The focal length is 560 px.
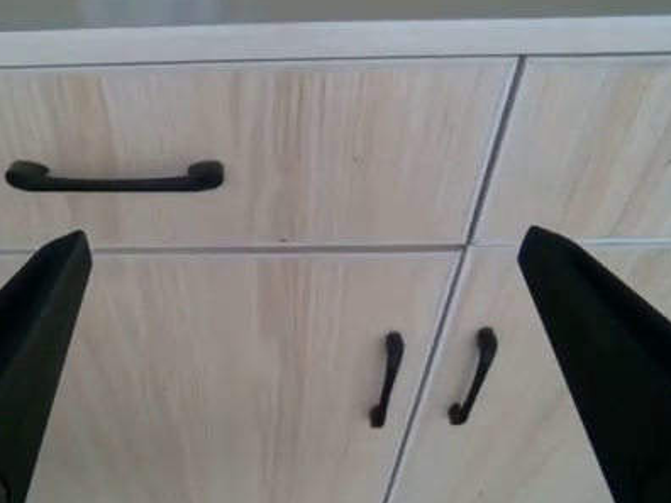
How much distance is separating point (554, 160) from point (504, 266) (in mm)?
76

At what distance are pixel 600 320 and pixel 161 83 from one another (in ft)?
0.597

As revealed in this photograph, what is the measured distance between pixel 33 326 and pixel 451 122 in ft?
0.681

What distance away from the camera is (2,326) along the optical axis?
0.269 ft

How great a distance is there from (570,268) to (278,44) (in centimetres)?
14.7

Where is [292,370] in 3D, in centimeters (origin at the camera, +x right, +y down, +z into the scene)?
(-3.2, 8.5, 38.5)

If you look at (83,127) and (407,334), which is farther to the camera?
(407,334)

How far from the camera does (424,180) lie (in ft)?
0.900

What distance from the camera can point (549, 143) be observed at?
270mm

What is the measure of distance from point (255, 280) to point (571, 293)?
22.2 cm

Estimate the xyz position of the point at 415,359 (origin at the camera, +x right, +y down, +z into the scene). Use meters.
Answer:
(0.055, 0.077, 0.394)

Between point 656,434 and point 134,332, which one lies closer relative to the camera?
point 656,434

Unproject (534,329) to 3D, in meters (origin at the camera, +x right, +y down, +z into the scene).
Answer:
(0.132, 0.053, 0.387)

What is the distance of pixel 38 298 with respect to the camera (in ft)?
0.292

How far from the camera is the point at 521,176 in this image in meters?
0.283

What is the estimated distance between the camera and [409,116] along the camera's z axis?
0.807 ft

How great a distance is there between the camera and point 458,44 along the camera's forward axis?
224 millimetres

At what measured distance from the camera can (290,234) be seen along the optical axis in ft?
0.946

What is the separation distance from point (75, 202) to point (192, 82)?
89mm

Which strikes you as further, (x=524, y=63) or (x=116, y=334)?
(x=116, y=334)

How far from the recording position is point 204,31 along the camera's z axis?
205mm

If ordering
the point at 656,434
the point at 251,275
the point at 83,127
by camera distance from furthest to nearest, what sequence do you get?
the point at 251,275
the point at 83,127
the point at 656,434

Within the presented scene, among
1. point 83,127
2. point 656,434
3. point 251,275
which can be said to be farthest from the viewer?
point 251,275
